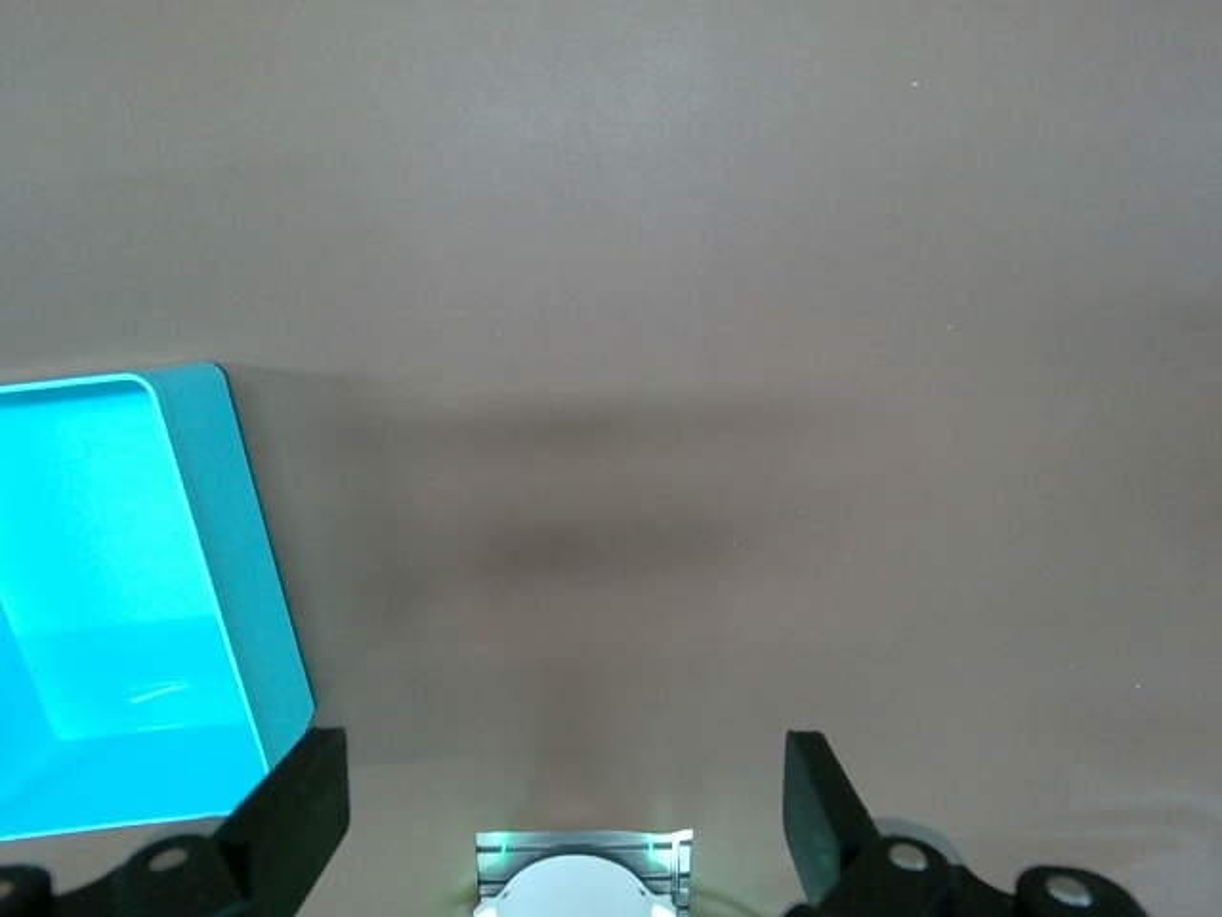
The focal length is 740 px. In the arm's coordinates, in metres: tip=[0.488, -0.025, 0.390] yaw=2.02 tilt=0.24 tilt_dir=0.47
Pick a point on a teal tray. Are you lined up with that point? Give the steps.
Teal tray: pixel (230, 554)
Going straight down, the gripper lands at: (598, 375)
Gap right in the image ≈ -0.255 m
Gap up in the image ≈ -0.105 m
Image right, in the arm's axes = (cos(yaw), sin(yaw)) = (cos(2.02), sin(2.02)) = (-0.434, 0.901)
Image up, in the arm's axes = (-sin(yaw), cos(yaw)) = (-0.901, -0.434)
Move = gap right × image right + gap up × image up = -0.255 × (-0.434, 0.901) + (-0.105) × (-0.901, -0.434) = (0.205, -0.184) m
Goal = tip + move = (0.488, -0.025) + (0.205, -0.184) = (0.693, -0.209) m
Length of the move = √(0.205² + (-0.184)²) = 0.275 m
Lined up (within 0.02 m)? 0.275 ≥ 0.02, so no
